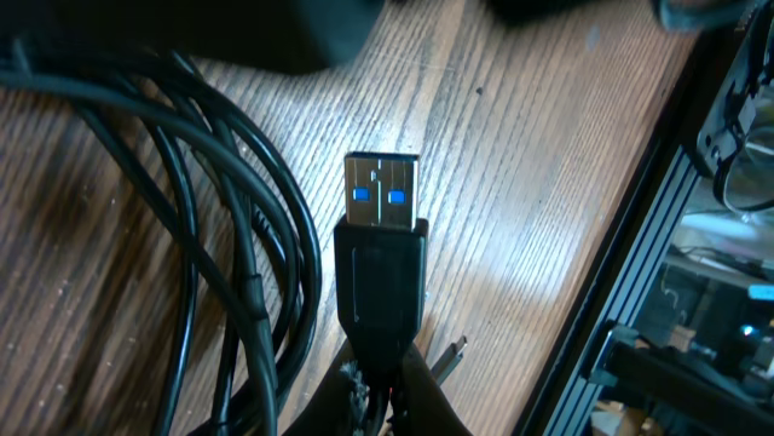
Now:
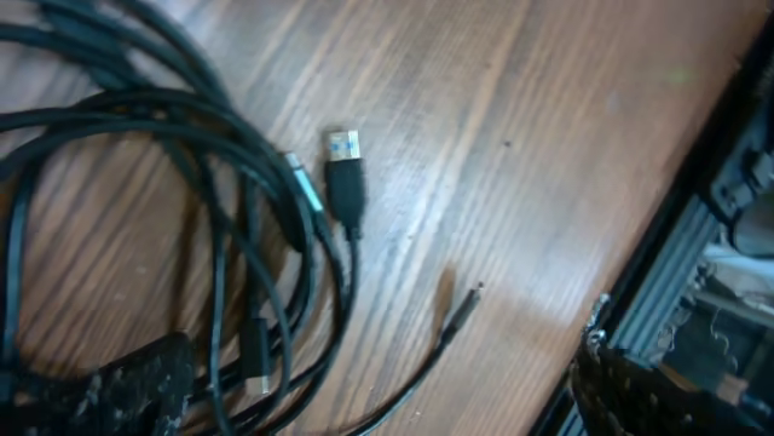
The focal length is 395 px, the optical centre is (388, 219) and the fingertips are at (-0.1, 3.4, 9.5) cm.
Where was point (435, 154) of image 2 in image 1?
[392, 104]
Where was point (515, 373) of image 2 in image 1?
[501, 360]
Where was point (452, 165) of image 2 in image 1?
[414, 118]
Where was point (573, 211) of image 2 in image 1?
[555, 170]
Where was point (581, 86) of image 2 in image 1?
[559, 19]
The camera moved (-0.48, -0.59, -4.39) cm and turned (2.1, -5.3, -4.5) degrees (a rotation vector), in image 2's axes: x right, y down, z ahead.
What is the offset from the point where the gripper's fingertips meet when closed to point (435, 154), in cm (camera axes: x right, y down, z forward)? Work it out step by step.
In image 1: (392, 104)
Lens distortion: small
With the camera's turn undone = (392, 104) rotated by (-2.1, 5.3, 4.5) degrees = (437, 121)
Parallax in y = 121 − 154 = -33 px
Pixels from centre = 121 − 219 = -98 px
Depth = (focal length × move down − pixels from centre × move ahead) ÷ parallax = (395 × (-0.59) − (-98) × (-4.39)) ÷ (-33) = (-233.05 − 430.22) ÷ (-33) = -663.27 ÷ (-33) = 20.1 cm
Right of the camera = (x − centre x) × depth ÷ focal length = (435 − 388) × 20.1 ÷ 395 = 2.4 cm
Down from the camera = (y − centre y) × depth ÷ focal length = (154 − 219) × 20.1 ÷ 395 = -3.3 cm
Offset = (right, down, depth) − fingertips = (2.4, -3.3, 20.1) − (-0.1, 3.4, 9.5) = (2.5, -6.7, 10.6) cm
Would closing now pinch that exact spot? no
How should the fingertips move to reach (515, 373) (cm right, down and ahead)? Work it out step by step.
In image 1: (501, 360)
Lens distortion: small
With the camera's turn undone = (501, 360) rotated by (-2.1, 5.3, 4.5) degrees = (531, 392)
Parallax in y = 392 − 373 = 19 px
Pixels from centre = 392 − 219 = 173 px
Depth = (focal length × move down − pixels from centre × move ahead) ÷ parallax = (395 × (-0.59) − 173 × (-4.39)) ÷ 19 = (-233.05 − (-759.47)) ÷ 19 = 526.42 ÷ 19 = 27.7 cm
Right of the camera = (x − centre x) × depth ÷ focal length = (515 − 388) × 27.7 ÷ 395 = 8.9 cm
Down from the camera = (y − centre y) × depth ÷ focal length = (373 − 219) × 27.7 ÷ 395 = 10.8 cm
Offset = (right, down, depth) − fingertips = (8.9, 10.8, 27.7) − (-0.1, 3.4, 9.5) = (9.0, 7.4, 18.2) cm
Would closing now pinch that exact spot? no
